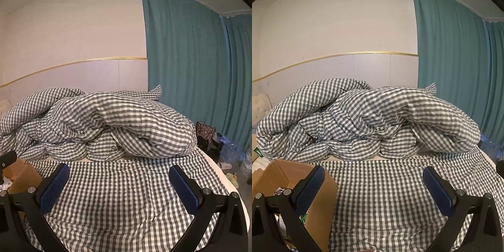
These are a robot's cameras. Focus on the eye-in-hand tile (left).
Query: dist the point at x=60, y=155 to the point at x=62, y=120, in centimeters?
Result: 20.3 centimeters
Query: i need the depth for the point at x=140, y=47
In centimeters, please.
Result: 116.1 centimeters
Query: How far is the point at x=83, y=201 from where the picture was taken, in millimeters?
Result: 367 millimeters
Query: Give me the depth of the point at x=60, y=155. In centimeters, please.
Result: 55.8 centimeters
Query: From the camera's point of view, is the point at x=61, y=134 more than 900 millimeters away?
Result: Nope
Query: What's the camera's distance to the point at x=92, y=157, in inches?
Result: 23.2 inches
